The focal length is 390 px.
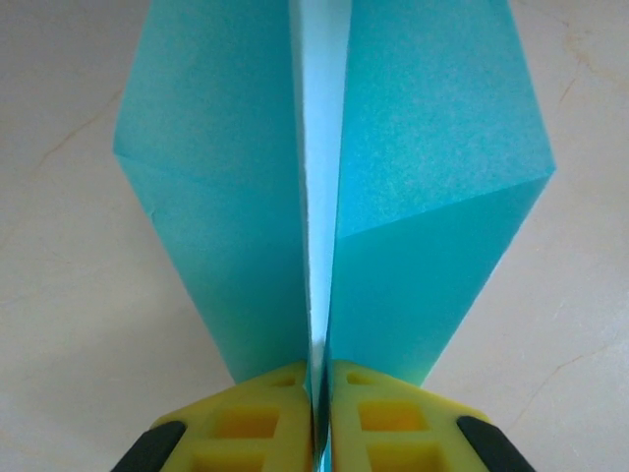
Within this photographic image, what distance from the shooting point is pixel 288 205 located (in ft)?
0.308

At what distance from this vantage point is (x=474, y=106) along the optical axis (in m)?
0.099

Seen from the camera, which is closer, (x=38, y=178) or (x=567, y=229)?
(x=38, y=178)

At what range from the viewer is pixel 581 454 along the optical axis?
0.132 m

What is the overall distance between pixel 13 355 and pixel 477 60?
0.138m

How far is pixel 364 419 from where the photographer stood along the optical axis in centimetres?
7.0

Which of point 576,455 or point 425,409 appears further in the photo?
point 576,455

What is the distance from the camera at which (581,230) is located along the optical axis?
4.33 inches

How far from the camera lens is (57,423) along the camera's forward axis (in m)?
0.103

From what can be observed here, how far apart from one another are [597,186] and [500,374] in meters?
0.062

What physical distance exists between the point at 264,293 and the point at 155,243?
3.0 cm

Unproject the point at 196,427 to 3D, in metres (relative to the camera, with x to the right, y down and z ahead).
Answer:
(-0.019, 0.031, 0.063)

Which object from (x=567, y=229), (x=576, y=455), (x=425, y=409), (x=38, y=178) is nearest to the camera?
(x=425, y=409)

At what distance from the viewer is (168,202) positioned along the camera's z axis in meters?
0.095

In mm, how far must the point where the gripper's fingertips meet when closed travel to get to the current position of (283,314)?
19

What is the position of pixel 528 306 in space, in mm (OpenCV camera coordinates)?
(63, 21, 114)

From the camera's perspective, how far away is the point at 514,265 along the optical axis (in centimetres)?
11.0

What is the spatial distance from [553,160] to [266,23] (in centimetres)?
8.2

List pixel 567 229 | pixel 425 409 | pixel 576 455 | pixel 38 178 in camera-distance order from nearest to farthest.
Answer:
pixel 425 409
pixel 38 178
pixel 567 229
pixel 576 455

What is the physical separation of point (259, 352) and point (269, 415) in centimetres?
3.5

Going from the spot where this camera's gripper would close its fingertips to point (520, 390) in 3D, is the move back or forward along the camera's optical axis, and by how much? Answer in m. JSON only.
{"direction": "forward", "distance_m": 0.028}

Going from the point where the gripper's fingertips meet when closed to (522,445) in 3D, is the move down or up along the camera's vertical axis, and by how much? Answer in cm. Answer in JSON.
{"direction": "down", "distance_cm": 3.5}

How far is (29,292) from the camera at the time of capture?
0.093 metres

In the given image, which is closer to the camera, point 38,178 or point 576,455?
point 38,178

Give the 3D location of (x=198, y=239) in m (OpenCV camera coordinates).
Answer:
(-0.029, 0.001, 0.097)

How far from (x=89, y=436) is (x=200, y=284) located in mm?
54

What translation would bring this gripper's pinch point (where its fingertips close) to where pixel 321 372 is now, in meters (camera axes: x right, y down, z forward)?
(0.000, -0.004, -0.006)
